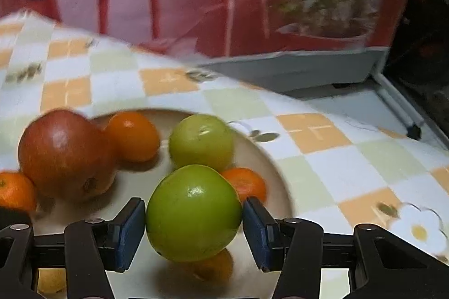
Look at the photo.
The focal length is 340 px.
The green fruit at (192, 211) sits 13.6 cm from the camera.
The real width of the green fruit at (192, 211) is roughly 4.4 cm.
